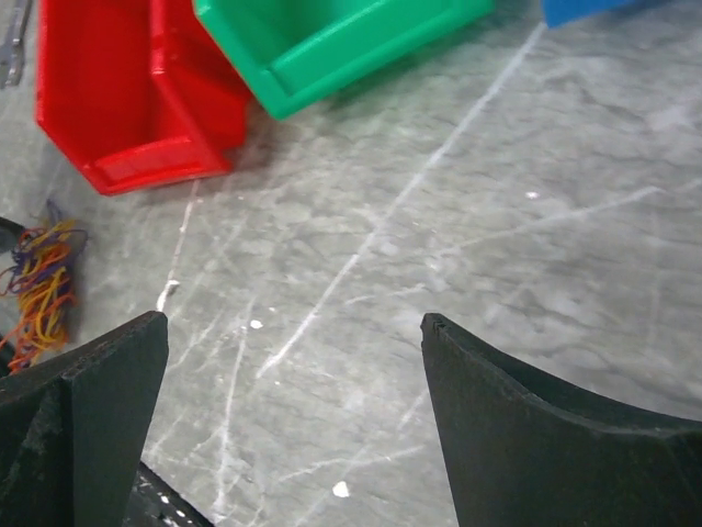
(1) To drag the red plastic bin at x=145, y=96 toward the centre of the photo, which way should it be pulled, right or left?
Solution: right
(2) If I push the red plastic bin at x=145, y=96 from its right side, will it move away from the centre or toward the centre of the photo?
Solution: away from the centre
